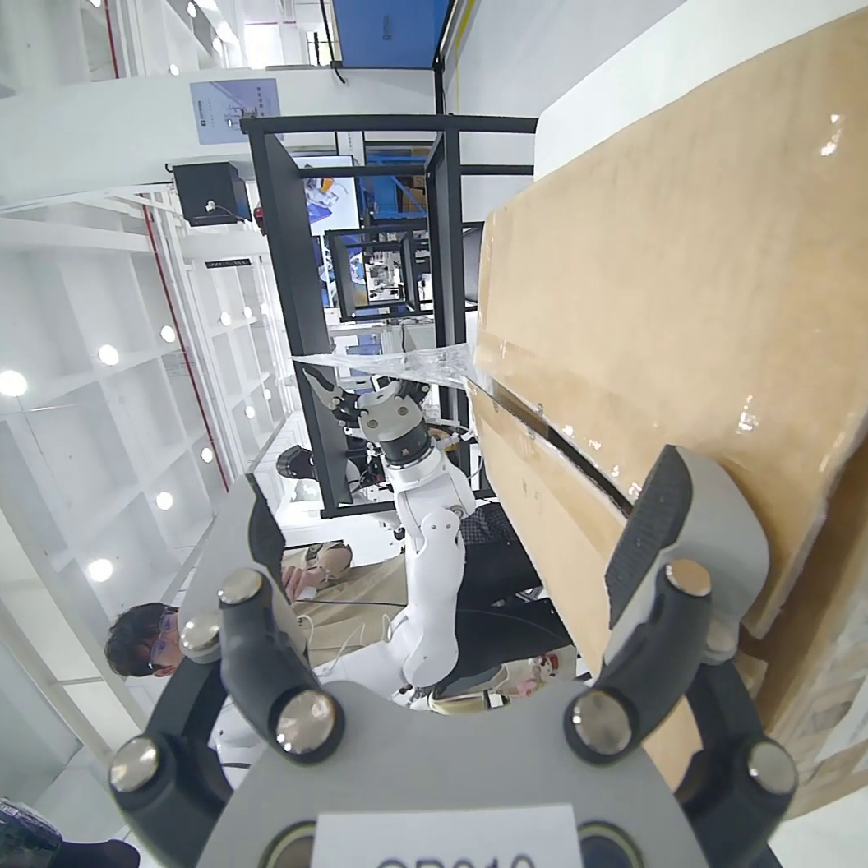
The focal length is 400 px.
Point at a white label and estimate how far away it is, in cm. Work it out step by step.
Pixel: (512, 836)
Opposite edges: (316, 836), (577, 836)
Span in the image = 577 - 316 = 261 px
True span ~ 3.1 cm
Distance = focal length * true span / span in the image = 400 * 3.1 / 261 = 4.8 cm
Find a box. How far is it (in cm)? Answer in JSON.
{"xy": [811, 326], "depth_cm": 7.4}
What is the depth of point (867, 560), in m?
0.07
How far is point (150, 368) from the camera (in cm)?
425.2
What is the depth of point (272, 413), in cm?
569.0
